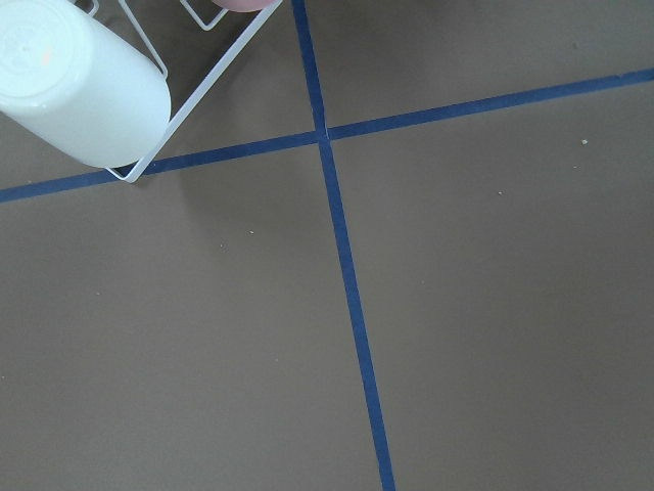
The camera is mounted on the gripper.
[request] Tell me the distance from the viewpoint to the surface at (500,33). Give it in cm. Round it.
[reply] 37
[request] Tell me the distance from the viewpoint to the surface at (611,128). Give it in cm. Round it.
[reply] 37
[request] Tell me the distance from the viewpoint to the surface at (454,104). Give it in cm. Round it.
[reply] 37
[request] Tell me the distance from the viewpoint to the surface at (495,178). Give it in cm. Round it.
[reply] 37
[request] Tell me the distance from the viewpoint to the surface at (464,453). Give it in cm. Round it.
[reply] 36
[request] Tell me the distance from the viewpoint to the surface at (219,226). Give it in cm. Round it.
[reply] 37
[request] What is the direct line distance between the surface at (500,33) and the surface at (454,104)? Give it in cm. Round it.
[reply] 7
